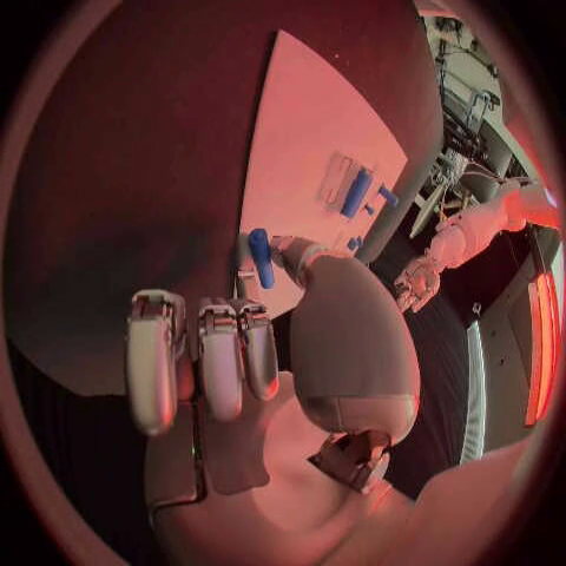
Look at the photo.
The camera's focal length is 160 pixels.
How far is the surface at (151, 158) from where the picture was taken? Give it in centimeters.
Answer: Approx. 7.4 centimetres.
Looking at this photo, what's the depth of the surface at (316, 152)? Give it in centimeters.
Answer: Approx. 14.9 centimetres.
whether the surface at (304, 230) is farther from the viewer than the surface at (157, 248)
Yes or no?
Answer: Yes.
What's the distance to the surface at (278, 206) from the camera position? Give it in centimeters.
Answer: Approx. 17.2 centimetres.
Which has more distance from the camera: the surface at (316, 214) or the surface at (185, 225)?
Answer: The surface at (316, 214).
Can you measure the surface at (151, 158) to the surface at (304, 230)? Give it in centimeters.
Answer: Approx. 20.0 centimetres.
